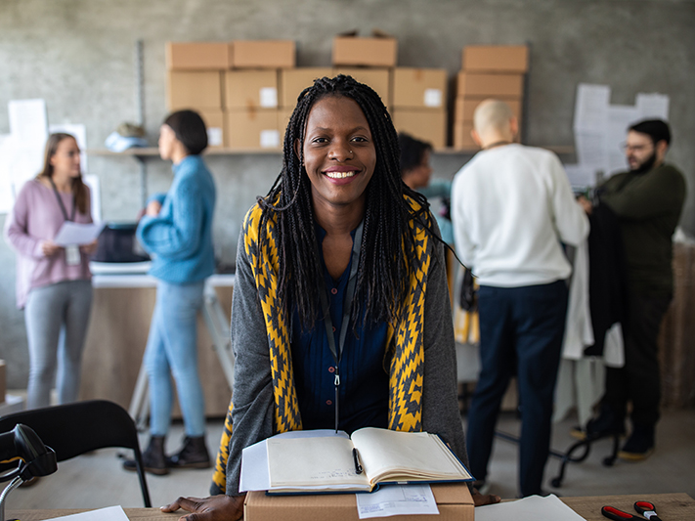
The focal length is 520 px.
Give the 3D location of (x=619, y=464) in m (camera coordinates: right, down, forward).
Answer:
(1.33, 1.00, 2.58)

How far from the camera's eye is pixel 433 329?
1120 mm

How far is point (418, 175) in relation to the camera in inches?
97.3

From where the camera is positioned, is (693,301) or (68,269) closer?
(68,269)

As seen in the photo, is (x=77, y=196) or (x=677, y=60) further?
(x=677, y=60)

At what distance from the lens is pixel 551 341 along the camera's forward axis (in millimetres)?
2018

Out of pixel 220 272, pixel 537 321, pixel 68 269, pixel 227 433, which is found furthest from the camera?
pixel 220 272

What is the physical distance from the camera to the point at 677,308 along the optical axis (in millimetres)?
3307

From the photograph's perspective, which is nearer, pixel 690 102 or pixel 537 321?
pixel 537 321

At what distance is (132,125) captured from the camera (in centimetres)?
339

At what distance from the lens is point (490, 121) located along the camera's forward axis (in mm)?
2145

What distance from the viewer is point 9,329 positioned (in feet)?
11.8

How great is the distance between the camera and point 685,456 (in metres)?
2.65

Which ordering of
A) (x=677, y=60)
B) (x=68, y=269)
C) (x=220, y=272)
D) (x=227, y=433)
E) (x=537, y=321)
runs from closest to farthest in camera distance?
(x=227, y=433) → (x=537, y=321) → (x=68, y=269) → (x=220, y=272) → (x=677, y=60)

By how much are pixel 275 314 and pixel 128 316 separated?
85.5 inches

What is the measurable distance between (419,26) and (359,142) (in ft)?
9.91

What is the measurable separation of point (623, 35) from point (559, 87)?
23.4 inches

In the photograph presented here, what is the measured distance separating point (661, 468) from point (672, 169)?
1.46 metres

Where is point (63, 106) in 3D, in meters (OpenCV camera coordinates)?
(-1.96, -1.06, 3.59)

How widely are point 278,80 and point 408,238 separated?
256 cm

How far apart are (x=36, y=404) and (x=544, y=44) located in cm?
386

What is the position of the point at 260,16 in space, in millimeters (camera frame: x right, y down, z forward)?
(-599, -1683, 3605)

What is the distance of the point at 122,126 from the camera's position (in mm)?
3360
